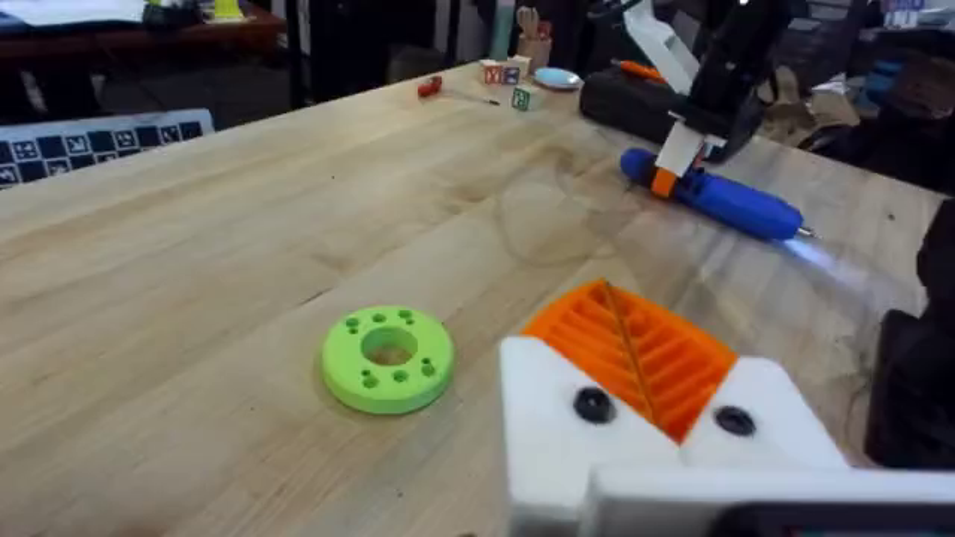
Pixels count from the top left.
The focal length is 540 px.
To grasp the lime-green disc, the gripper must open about 8.6cm.
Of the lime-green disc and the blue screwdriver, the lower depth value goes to the lime-green disc.
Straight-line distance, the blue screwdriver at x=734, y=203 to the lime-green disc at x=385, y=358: 42.7cm.
